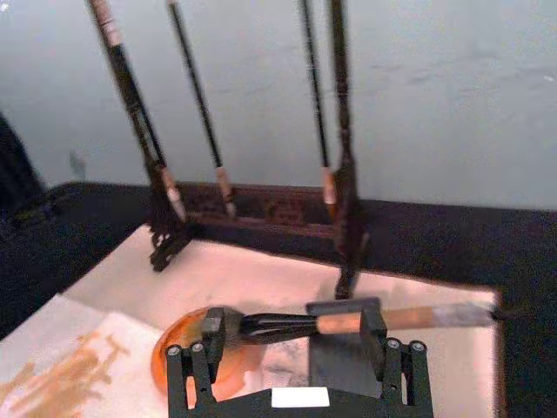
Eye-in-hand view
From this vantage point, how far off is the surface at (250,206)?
Depth: 39.9 centimetres.
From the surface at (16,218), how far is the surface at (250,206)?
approx 25.8 centimetres
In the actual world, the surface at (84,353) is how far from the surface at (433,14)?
I'd say 51.6 centimetres.
